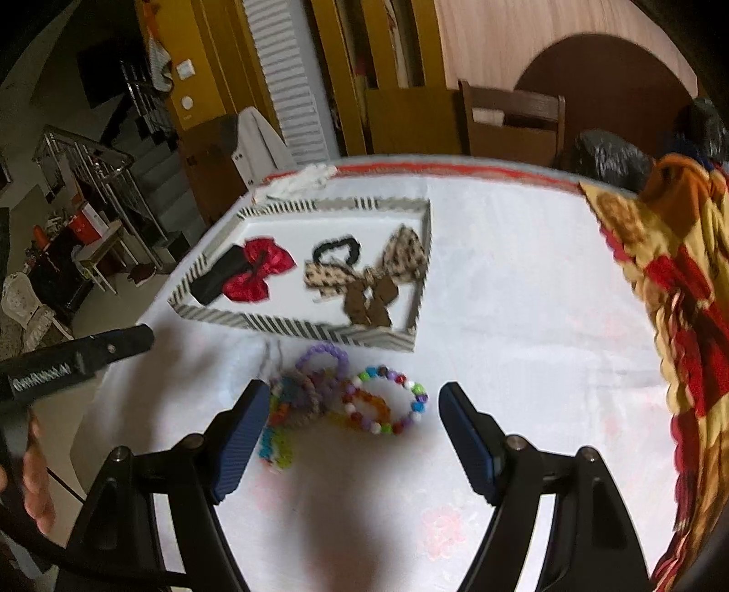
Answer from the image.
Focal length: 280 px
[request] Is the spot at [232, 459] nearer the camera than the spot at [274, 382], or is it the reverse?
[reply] the spot at [232, 459]
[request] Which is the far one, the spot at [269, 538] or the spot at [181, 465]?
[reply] the spot at [269, 538]
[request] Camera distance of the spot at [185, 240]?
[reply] 202.5 cm
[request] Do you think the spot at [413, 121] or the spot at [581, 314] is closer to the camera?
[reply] the spot at [581, 314]
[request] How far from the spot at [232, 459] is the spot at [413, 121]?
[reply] 108.3 cm
